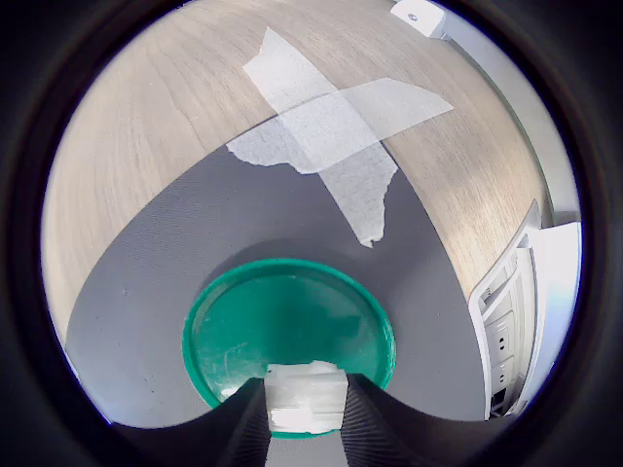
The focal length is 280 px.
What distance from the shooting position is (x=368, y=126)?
0.105m

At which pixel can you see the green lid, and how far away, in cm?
(282, 325), 9.8 cm

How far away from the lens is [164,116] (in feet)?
0.311

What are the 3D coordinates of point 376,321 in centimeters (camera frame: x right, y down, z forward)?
(2.4, 3.1, 10.0)

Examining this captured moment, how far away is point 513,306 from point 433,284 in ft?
0.335

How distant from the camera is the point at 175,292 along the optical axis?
95 mm

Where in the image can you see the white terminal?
(305,387)

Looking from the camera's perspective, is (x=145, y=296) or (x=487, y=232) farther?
(x=487, y=232)

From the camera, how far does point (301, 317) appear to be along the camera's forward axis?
0.098 metres

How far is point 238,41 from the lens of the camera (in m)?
0.099

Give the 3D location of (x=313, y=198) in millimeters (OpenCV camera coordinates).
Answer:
(0, -16, 102)

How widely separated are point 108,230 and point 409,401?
17.3 centimetres

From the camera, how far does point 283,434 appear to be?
0.094 meters

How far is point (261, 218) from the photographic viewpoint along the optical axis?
100 mm

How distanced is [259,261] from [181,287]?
0.036 meters

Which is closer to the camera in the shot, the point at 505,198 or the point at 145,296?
the point at 145,296

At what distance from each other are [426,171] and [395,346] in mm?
77

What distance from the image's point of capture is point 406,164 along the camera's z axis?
10.7 centimetres
